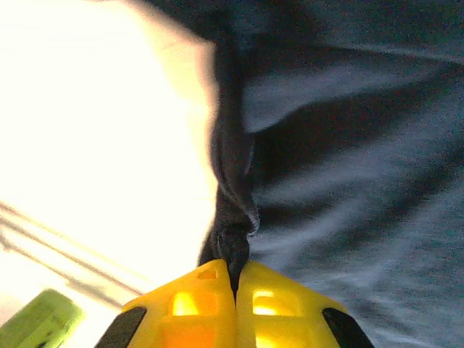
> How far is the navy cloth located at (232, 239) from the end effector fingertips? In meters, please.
0.02 m.
